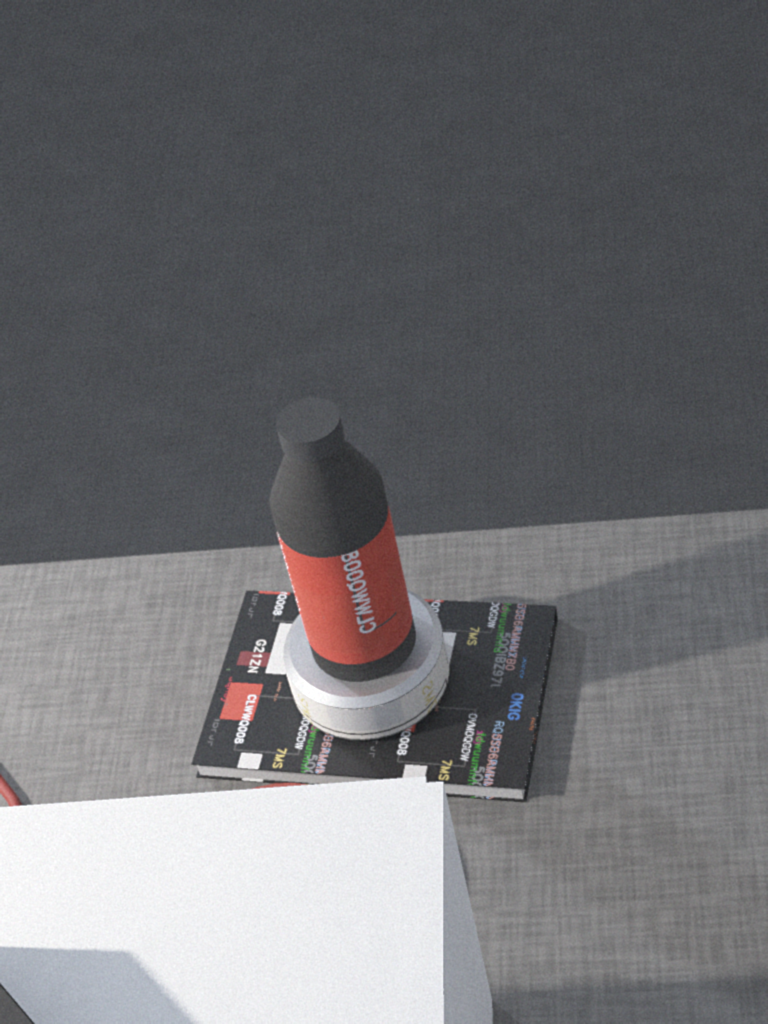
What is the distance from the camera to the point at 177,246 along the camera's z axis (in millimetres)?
2813

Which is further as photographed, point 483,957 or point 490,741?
point 490,741

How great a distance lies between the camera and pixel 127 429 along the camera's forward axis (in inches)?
100.45

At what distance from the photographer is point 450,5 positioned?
315.2cm

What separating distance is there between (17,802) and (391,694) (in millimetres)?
212

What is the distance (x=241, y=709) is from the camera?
1.020 metres

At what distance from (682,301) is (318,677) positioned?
5.498 feet

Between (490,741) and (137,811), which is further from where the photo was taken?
(490,741)

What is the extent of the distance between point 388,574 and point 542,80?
2162 mm

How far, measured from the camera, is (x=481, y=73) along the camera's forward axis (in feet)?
9.848

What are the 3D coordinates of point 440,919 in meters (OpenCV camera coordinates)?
(0.022, 0.155, 0.723)

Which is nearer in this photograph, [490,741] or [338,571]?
[338,571]

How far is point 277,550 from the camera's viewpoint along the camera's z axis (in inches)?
43.88

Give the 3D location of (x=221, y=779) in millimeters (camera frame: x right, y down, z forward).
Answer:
(-86, 142, 1006)

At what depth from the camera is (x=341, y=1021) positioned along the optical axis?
700 mm

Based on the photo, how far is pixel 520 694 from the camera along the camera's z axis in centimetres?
99.8

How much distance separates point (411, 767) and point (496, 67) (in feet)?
7.224

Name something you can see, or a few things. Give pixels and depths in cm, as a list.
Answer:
- bottle [340, 547]: 90.2 cm
